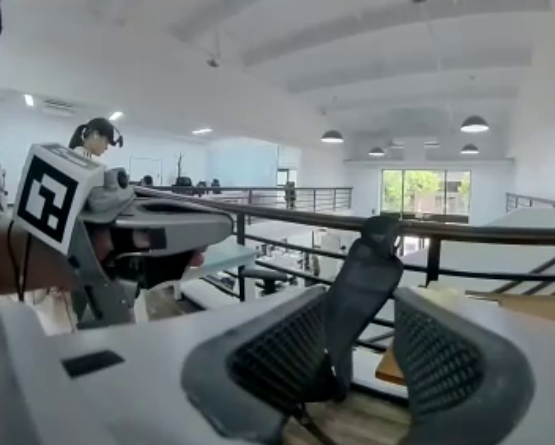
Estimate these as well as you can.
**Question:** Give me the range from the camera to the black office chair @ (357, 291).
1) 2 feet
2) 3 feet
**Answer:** 2)

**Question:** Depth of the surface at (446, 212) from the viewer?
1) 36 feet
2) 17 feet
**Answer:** 2)

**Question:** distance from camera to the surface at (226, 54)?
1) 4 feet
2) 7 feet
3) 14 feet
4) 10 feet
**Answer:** 3)

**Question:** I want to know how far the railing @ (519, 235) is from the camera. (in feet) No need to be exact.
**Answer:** 2 feet

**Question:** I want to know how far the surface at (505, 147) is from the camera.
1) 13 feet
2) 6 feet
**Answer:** 1)

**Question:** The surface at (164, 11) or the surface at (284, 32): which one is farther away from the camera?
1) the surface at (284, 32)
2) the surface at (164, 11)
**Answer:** 1)

